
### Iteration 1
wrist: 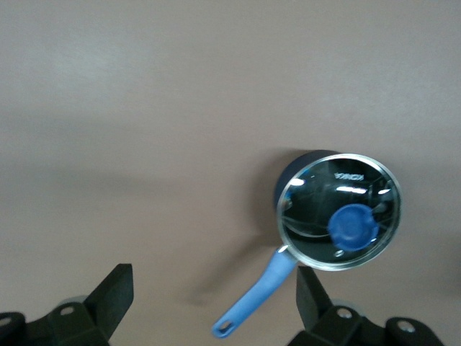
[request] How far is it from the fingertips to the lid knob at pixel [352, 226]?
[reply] My estimate: 23.9 cm.

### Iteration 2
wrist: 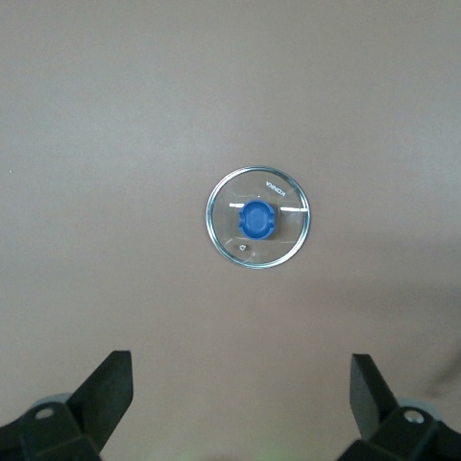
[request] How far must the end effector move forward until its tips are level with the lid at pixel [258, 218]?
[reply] Estimated 41.1 cm.
